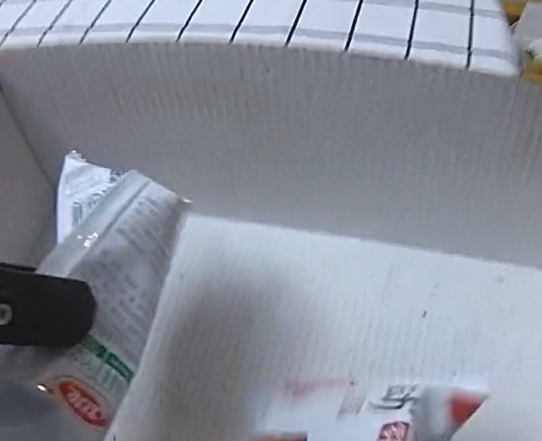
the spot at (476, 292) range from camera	0.272 m
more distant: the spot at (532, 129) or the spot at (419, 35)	the spot at (419, 35)
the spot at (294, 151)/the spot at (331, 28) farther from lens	the spot at (331, 28)
